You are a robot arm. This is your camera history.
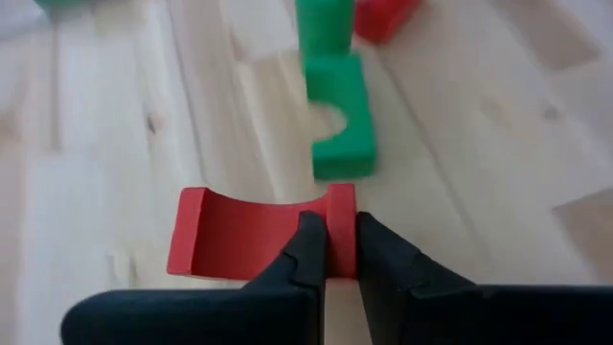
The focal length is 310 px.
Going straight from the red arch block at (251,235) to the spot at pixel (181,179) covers 0.073 m.
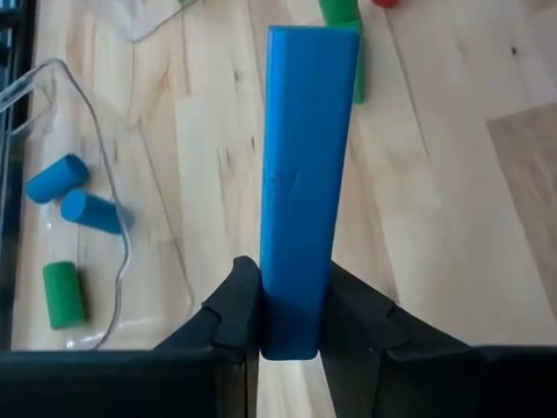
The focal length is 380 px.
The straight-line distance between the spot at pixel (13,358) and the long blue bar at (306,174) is 0.056 m.
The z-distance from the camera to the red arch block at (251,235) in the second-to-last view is 0.117 m.
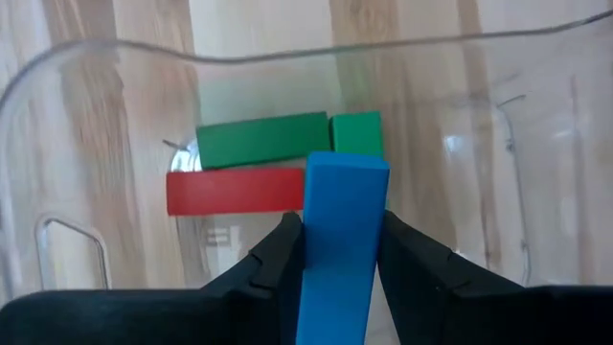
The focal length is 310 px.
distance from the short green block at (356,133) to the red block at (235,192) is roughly 0.078 m
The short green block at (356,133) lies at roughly 0.183 m from the camera.
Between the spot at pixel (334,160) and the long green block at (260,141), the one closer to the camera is the spot at pixel (334,160).
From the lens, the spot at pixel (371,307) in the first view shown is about 0.084 m away.
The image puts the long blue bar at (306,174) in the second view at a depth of 0.075 m.
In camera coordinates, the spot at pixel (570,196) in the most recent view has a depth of 0.224 m.
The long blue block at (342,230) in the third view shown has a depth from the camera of 0.094 m.
